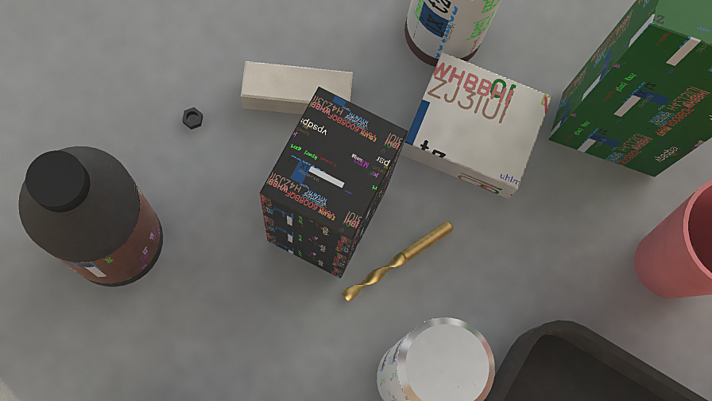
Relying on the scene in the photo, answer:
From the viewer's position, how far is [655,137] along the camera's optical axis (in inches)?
23.25

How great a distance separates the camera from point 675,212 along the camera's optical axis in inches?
22.05

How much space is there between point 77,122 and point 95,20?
0.260 ft

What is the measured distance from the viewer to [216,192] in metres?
0.631

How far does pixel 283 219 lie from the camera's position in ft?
1.737

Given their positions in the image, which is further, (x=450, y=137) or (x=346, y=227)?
(x=450, y=137)

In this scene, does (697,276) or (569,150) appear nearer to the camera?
(697,276)

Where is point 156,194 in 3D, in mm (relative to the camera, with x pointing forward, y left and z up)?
(628, 139, 4)

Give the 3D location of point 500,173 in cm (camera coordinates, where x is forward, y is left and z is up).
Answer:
(61.7, -9.9, 1.8)

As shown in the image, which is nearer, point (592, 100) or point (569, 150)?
point (592, 100)

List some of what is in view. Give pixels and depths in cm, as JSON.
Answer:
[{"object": "box", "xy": [330, 181], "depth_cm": 49.9}, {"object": "nut", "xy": [192, 112], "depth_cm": 64.0}, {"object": "block", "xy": [289, 86], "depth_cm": 62.5}]

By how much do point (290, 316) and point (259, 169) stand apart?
0.106 meters

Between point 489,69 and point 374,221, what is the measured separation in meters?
0.144

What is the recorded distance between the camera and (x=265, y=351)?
607 mm

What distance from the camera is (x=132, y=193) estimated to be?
1.683 ft

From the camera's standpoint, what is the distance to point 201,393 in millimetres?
598

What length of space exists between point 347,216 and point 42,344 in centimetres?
24.5

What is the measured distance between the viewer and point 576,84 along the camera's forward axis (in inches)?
24.40
